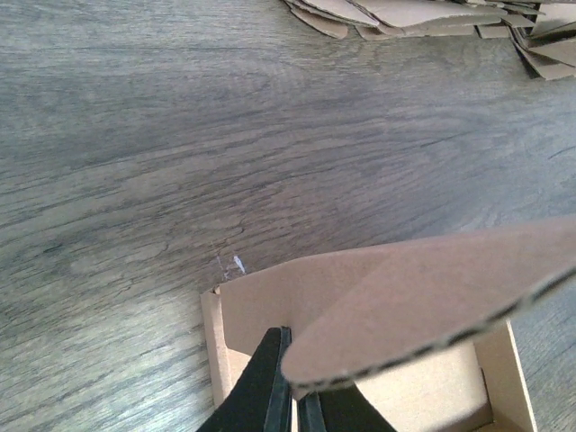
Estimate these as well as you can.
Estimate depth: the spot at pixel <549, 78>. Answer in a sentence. Measured from the camera, the spot at pixel <549, 78> is 39.8 cm away.
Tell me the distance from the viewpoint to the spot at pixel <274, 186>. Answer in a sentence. Seen from the camera, the spot at pixel <274, 186> lies at a depth of 23.1 cm.
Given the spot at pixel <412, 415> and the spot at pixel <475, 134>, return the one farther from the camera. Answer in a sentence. Checking the spot at pixel <412, 415> against the spot at pixel <475, 134>, the farther from the camera turns out to be the spot at pixel <475, 134>.
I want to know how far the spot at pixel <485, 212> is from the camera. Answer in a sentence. From the viewpoint of this photo, the spot at pixel <485, 212> is 31.7 cm away.
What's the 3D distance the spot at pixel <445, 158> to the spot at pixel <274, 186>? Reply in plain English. Straight-line distance, the spot at pixel <445, 158> to the spot at pixel <274, 186>: 17.1 cm.
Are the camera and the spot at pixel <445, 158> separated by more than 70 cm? No
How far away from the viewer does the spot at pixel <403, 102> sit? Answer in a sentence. From the lens, the spot at pixel <403, 102> is about 30.3 cm away.
